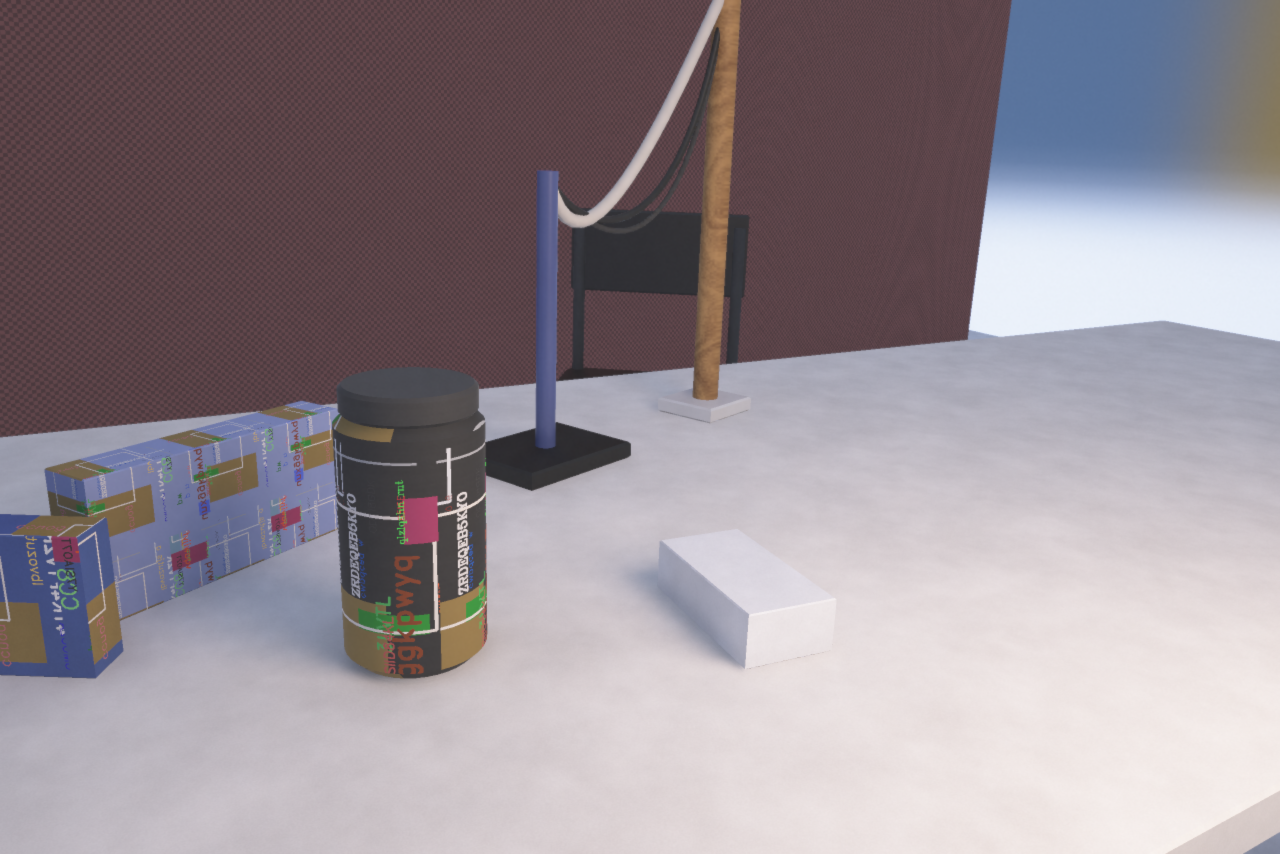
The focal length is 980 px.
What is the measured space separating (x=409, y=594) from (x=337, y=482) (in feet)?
0.215

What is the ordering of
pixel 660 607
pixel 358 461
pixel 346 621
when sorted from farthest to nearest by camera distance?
pixel 660 607
pixel 346 621
pixel 358 461

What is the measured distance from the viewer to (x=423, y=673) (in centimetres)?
49.8

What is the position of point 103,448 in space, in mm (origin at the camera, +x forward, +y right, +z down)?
(838, -457, 18)

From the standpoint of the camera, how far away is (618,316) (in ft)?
12.371

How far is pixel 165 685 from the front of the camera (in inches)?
19.24

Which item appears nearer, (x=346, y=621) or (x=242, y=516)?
(x=346, y=621)

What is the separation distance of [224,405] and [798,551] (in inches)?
102.87

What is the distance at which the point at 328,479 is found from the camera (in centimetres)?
66.9

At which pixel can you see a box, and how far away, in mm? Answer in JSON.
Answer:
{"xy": [205, 499], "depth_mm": 585}

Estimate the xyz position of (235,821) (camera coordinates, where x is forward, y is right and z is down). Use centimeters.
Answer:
(39.5, -16.2, 15.8)

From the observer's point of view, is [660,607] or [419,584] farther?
[660,607]

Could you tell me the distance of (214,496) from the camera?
590 mm

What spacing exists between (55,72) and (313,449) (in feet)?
7.770

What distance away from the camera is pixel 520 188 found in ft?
11.050

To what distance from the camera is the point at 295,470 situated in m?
0.642

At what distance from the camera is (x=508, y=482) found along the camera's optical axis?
0.788 meters

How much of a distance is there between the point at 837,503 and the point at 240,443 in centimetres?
43.6
